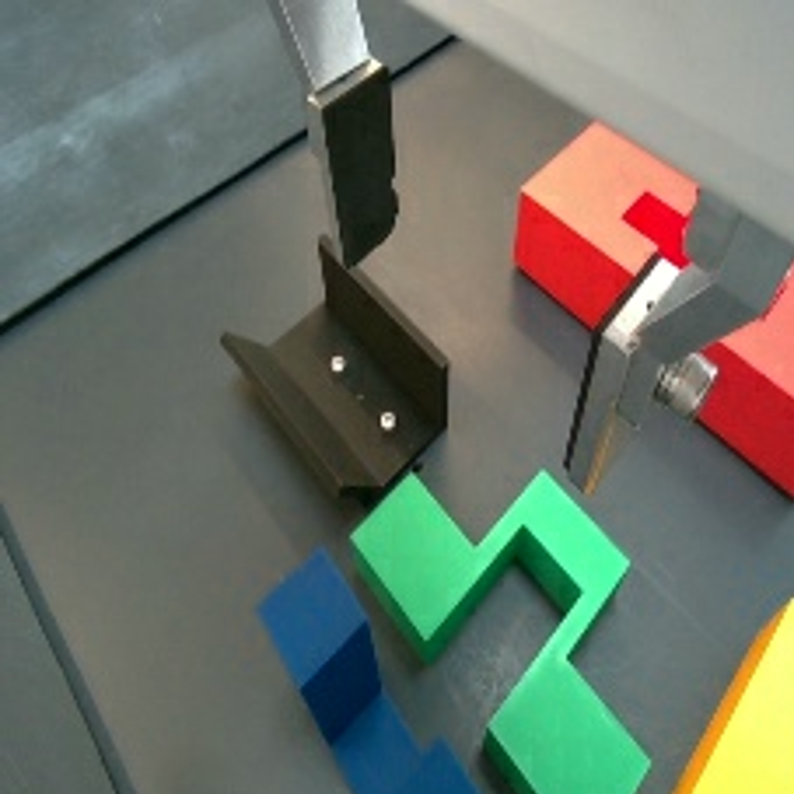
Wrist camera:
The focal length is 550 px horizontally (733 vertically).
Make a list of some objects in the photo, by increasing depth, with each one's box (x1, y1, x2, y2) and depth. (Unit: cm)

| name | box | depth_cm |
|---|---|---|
| black metal bracket | [220, 238, 448, 500] | 36.4 |
| red block | [514, 126, 696, 329] | 36.8 |

